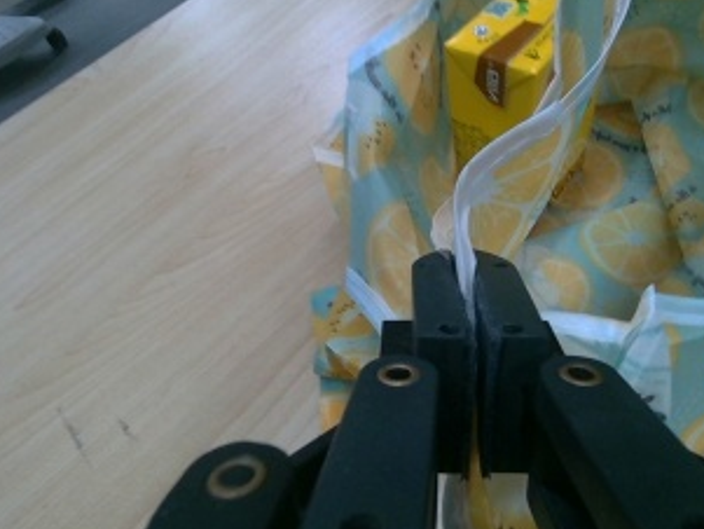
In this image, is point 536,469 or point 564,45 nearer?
point 536,469

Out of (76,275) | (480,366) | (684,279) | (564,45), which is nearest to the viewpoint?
(480,366)

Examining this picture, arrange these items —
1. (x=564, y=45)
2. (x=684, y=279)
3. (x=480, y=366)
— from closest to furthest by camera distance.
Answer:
(x=480, y=366) → (x=564, y=45) → (x=684, y=279)

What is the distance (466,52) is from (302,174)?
0.517 feet

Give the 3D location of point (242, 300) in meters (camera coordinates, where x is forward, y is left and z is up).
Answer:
(0.284, 0.059, -0.020)

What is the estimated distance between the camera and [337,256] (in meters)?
0.284

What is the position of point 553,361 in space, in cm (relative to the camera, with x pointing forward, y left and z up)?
(7.1, -2.9, -1.4)

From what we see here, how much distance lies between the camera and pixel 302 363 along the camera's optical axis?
0.255m

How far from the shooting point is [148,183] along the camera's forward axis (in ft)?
1.158

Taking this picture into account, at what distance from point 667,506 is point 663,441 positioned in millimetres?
10

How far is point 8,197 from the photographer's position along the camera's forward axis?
1.245 ft

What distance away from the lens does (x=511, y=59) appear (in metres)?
0.179

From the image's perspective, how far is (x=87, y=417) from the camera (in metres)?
0.269

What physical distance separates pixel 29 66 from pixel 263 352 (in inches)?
68.92

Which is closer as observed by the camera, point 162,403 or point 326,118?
point 162,403

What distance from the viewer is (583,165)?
0.261 metres

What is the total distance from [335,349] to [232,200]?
0.481ft

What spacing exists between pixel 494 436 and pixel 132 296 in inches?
10.63

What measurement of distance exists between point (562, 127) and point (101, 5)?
1973 millimetres

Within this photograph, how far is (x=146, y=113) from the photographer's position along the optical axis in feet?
1.300

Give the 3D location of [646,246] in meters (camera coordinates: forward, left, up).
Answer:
(0.230, -0.142, 0.009)

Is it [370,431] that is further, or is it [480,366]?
[480,366]

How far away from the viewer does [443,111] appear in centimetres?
21.6
